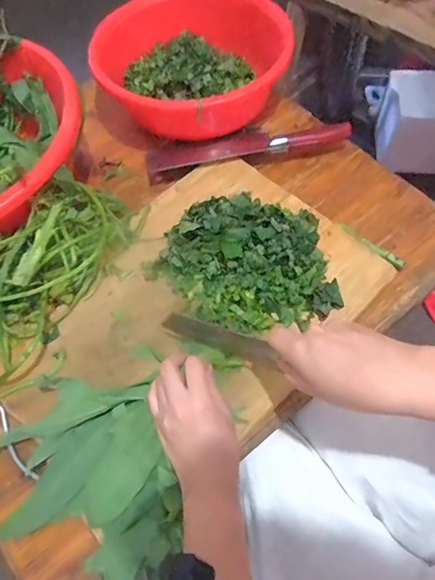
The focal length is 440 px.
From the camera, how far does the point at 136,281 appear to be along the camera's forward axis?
558 mm

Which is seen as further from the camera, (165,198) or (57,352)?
(165,198)

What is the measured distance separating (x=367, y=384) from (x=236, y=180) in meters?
0.39

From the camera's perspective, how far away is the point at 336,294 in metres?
0.52

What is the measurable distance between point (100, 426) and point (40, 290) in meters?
0.18

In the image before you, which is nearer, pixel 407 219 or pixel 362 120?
pixel 407 219

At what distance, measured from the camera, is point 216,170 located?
0.64 meters

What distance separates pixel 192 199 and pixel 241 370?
10.11 inches

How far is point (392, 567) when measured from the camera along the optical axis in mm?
418

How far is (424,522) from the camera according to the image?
44.8 centimetres

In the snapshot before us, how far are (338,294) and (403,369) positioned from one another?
0.21 m

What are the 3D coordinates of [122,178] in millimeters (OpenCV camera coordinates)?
(-145, -170, 668)

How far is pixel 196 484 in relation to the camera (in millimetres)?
390

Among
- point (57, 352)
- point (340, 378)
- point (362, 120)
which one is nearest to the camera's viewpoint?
point (340, 378)

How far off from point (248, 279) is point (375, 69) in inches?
45.16

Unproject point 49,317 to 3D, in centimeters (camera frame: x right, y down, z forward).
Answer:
(-20.4, 3.3, 53.6)

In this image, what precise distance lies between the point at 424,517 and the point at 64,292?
47.0 centimetres

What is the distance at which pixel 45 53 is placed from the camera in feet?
2.04

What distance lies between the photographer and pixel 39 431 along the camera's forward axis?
469 millimetres

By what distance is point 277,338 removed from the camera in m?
0.40

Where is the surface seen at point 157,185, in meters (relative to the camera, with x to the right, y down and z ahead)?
(-0.091, -0.157, 0.661)

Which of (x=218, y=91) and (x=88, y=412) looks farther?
(x=218, y=91)

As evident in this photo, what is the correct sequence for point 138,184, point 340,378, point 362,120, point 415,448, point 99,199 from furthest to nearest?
point 362,120
point 138,184
point 99,199
point 415,448
point 340,378
